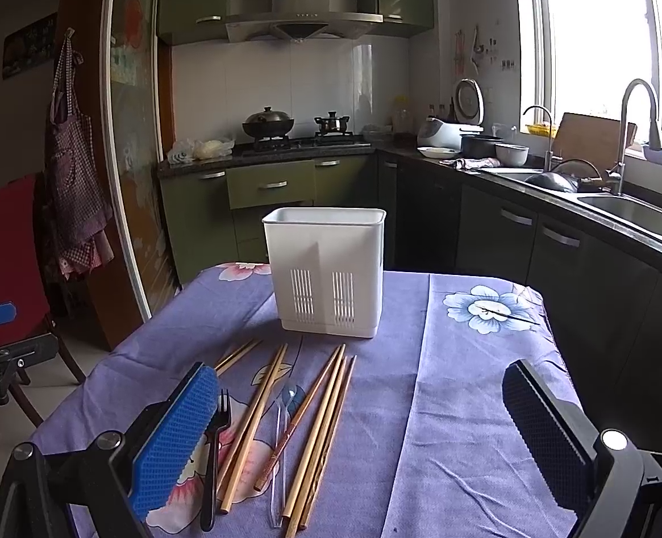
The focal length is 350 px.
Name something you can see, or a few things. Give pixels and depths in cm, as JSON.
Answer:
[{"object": "white slotted holder", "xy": [325, 271], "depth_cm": 42.2}, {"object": "floral tablecloth", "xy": [444, 464], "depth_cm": 26.7}]

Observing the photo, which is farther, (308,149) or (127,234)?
(308,149)

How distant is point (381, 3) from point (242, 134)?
1293 millimetres

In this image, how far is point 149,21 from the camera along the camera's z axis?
143.7 cm

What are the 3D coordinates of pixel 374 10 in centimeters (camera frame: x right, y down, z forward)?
(24.5, -164.5, 177.1)

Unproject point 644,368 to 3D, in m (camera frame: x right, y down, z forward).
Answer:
(0.677, 0.221, 0.510)

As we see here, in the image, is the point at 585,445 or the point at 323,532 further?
the point at 323,532

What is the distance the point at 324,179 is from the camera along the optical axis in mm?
1958

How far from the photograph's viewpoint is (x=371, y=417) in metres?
0.331

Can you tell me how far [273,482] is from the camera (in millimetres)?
265

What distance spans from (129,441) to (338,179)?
199.0cm

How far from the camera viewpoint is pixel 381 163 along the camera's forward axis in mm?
1937

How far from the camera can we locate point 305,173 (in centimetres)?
183.8

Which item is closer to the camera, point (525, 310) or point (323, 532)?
point (323, 532)

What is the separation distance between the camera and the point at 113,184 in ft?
3.861

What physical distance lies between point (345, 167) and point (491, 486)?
74.15 inches

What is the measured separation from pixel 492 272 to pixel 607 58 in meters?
1.143

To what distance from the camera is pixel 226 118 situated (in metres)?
2.187
